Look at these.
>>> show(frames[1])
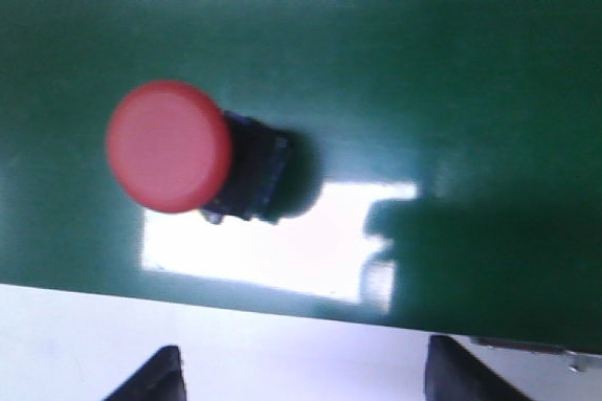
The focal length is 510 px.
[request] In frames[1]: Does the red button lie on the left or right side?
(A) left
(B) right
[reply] A
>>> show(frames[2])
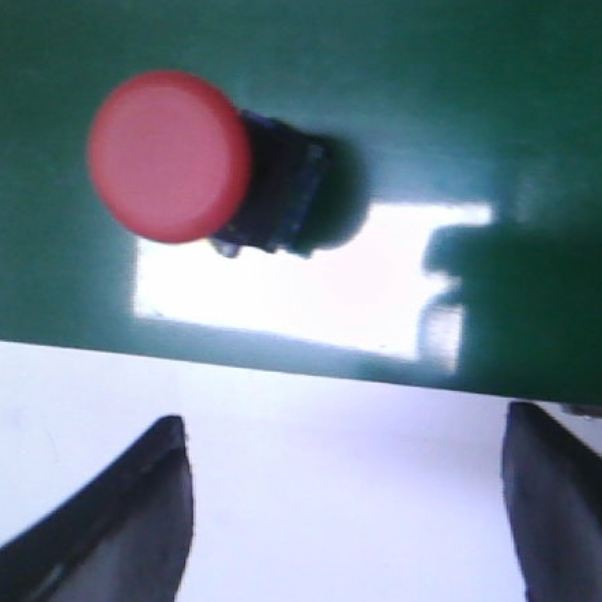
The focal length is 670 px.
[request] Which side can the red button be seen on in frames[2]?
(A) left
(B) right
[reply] A
